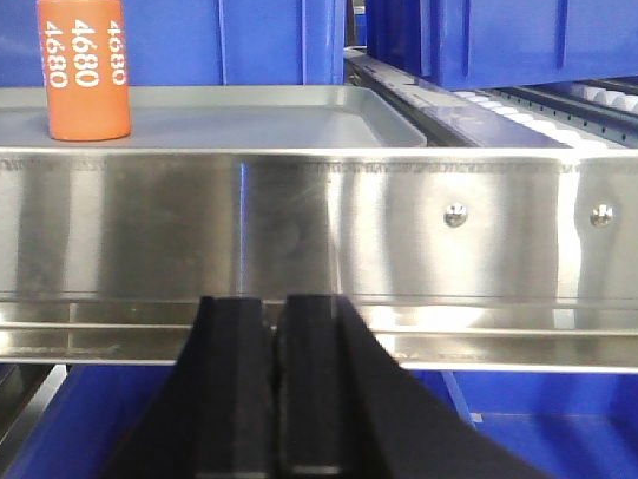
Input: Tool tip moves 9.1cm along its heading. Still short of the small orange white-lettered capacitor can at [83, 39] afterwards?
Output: yes
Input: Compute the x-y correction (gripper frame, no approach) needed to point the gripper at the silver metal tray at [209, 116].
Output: It's 4cm left and 4cm down in the gripper's frame.
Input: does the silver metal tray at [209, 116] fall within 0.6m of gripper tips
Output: yes
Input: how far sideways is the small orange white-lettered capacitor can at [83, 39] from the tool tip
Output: Roughly 10cm left.
